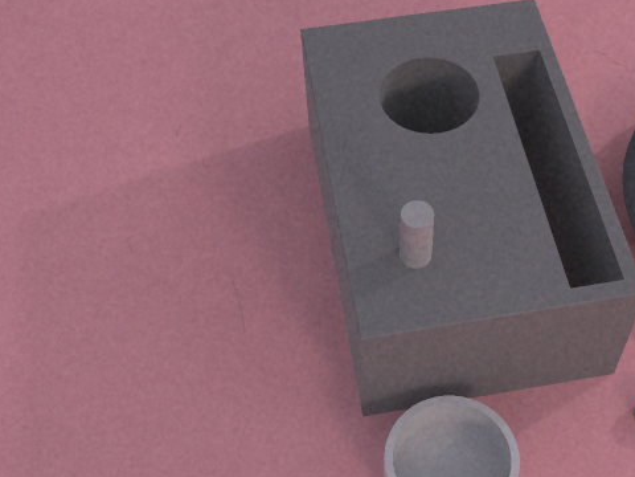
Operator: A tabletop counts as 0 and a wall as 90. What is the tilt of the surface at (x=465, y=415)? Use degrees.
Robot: 89
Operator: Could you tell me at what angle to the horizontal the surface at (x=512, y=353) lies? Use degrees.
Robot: 90
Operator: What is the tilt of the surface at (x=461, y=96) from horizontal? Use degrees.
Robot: 90
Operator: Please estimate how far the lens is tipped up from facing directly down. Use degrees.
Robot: 34
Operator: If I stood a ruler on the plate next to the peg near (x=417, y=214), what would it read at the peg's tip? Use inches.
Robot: 1
